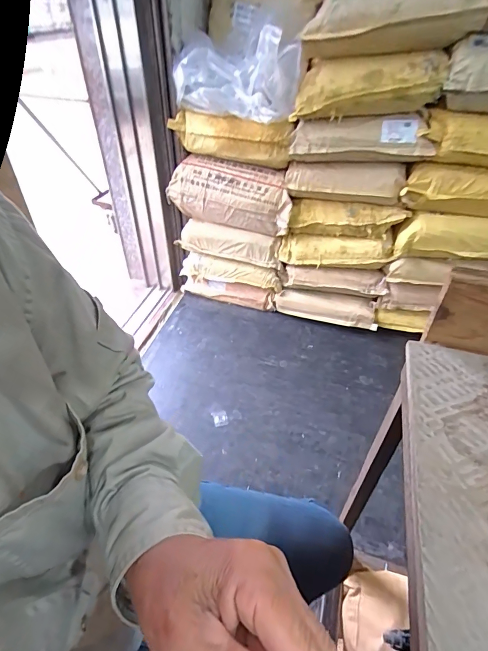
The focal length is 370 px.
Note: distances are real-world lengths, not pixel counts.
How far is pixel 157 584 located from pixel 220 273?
1358 millimetres

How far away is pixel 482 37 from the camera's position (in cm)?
100.9

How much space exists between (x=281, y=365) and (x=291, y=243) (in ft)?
1.527

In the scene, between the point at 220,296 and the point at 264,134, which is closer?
the point at 264,134

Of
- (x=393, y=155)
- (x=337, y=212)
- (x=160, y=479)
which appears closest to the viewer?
(x=160, y=479)

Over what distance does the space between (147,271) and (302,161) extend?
0.806 meters

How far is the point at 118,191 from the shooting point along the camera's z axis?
1452 millimetres

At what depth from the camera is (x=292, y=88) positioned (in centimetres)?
117.2

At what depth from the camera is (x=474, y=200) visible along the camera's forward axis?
1.154 metres

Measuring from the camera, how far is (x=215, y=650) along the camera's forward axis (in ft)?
0.513

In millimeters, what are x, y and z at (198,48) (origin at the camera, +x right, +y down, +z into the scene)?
(-140, -844, 1136)

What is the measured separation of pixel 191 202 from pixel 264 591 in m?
1.338

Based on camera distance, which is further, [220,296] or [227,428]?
[220,296]

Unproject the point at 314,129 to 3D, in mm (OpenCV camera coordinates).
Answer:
(217, -599, 1142)

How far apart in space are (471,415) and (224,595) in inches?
12.29

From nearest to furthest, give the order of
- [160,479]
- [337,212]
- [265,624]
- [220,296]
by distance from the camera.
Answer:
[265,624]
[160,479]
[337,212]
[220,296]

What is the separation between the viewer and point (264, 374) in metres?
1.367

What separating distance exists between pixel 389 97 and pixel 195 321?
40.68 inches

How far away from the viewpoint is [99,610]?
0.321m

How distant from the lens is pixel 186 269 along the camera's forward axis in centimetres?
156.5

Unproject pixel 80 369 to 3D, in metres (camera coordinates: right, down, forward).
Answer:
(-0.113, 0.031, 0.256)

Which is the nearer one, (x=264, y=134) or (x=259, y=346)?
(x=264, y=134)

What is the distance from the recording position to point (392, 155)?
115.4cm
